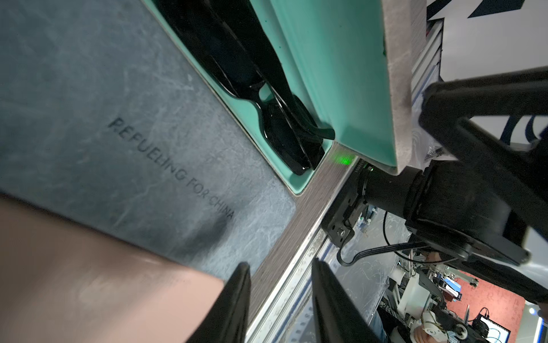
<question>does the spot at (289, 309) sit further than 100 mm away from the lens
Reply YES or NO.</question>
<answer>YES</answer>
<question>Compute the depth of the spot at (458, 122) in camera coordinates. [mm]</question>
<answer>around 77 mm</answer>
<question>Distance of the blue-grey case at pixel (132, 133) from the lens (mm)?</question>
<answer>around 67 mm</answer>
